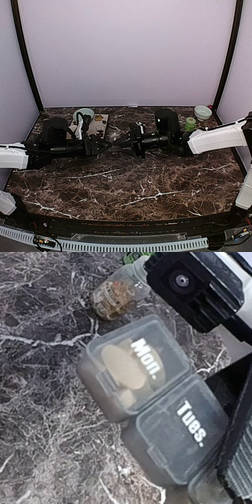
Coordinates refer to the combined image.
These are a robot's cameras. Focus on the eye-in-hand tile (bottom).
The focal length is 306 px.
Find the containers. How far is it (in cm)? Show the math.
Location: (159, 407)
Opposite edges: (155, 402), (201, 461)
Size in pixels = sqrt((201 - 155)**2 + (461 - 402)**2) = 75 px
True size ~ 2.7 cm
Distance from the camera = focal length * true size / size in pixels = 306 * 2.7 / 75 = 11.0 cm
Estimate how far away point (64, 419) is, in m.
0.30
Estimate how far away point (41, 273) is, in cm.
35.6
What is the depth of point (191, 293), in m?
0.17
